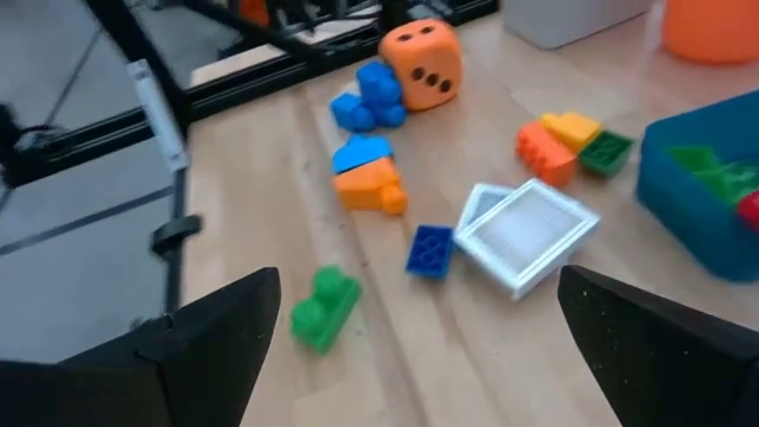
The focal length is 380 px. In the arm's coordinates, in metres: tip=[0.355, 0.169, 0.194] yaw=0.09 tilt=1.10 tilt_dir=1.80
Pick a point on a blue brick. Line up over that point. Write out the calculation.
Blue brick: pixel (431, 247)
Where the gripper would land: below the image
Error right in the image ~ -0.015 m
Error up in the image ~ 0.141 m
Image right, in the arm's axes = (cos(yaw), sin(yaw)) = (cos(0.09), sin(0.09)) = (0.996, 0.090)
Image up, in the arm's axes = (-sin(yaw), cos(yaw)) = (-0.090, 0.996)
Move = error right * image right + error up * image up = -0.015 * (0.996, 0.090) + 0.141 * (-0.090, 0.996) = (-0.028, 0.139) m
Target = tip + move = (0.355, 0.169) + (-0.028, 0.139) = (0.327, 0.308) m
Length of the move = sqrt((-0.028)**2 + 0.139**2) = 0.142 m
Lined up to begin with (within 0.02 m)? 0.142 >= 0.02, so no
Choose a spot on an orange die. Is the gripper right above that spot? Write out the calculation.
Orange die: pixel (420, 49)
Where the gripper would land: below the image
Error right in the image ~ 0.004 m
Error up in the image ~ 0.368 m
Image right, in the arm's axes = (cos(yaw), sin(yaw)) = (cos(0.09), sin(0.09)) = (0.996, 0.090)
Image up, in the arm's axes = (-sin(yaw), cos(yaw)) = (-0.090, 0.996)
Move = error right * image right + error up * image up = 0.004 * (0.996, 0.090) + 0.368 * (-0.090, 0.996) = (-0.029, 0.367) m
Target = tip + move = (0.355, 0.169) + (-0.029, 0.367) = (0.326, 0.536) m
Length of the move = sqrt((-0.029)**2 + 0.367**2) = 0.368 m
Lined up (within 0.02 m)? 0.368 >= 0.02, so no
